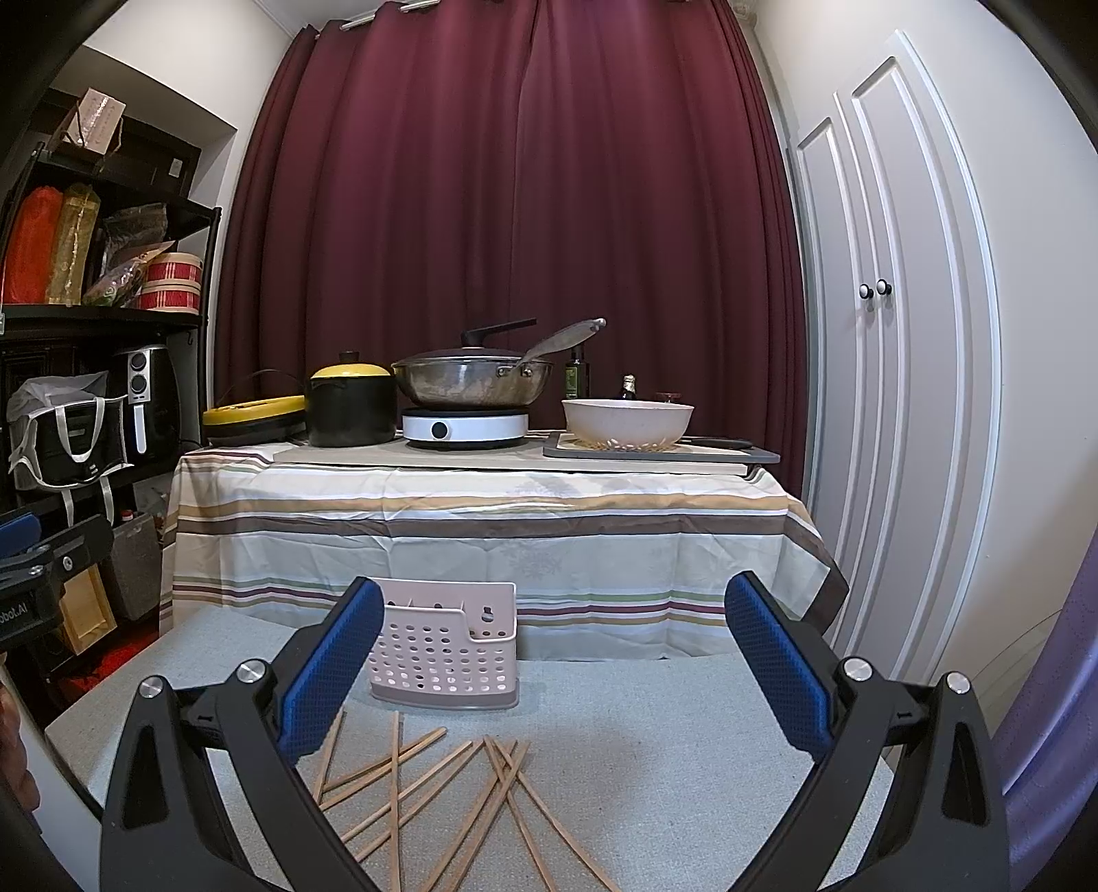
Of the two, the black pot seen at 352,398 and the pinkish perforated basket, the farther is the black pot.
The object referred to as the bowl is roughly 21 centimeters long.
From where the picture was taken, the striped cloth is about 60 centimeters away.
